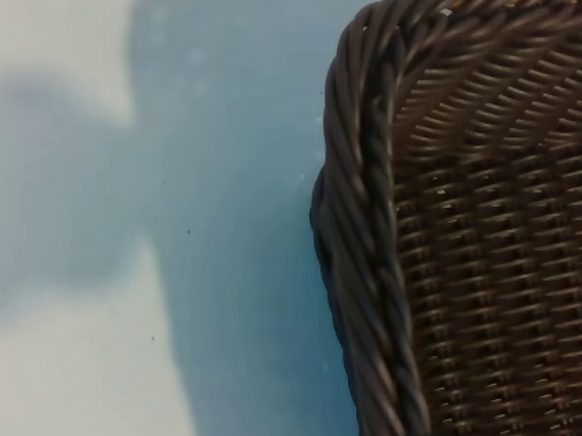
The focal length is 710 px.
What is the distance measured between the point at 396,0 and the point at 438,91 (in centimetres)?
2.1

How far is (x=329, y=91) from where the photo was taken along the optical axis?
10.9cm

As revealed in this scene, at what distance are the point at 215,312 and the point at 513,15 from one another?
7.6cm

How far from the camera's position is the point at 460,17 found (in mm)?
111

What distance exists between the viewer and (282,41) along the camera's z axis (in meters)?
0.152

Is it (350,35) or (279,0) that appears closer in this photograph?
(350,35)

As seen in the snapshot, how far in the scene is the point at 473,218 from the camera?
14.7 cm

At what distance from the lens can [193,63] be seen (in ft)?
0.478

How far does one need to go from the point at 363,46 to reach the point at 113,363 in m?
0.073

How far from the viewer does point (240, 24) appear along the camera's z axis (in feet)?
0.493

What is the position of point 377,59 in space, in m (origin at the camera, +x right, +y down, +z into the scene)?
(0.013, -0.024, 0.108)

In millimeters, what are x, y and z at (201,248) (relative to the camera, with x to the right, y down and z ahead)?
(-18, 6, 140)

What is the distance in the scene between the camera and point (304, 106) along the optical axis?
15.1 cm

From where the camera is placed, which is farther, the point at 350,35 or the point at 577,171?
the point at 577,171

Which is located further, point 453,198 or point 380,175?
point 453,198

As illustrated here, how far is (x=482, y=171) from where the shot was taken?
0.484ft

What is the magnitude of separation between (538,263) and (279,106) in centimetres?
6.4

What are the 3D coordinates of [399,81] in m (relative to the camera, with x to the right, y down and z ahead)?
(0.017, -0.021, 0.110)

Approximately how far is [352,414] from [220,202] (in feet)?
0.167

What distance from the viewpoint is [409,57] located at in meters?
0.109

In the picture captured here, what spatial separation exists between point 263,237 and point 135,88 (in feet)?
0.125
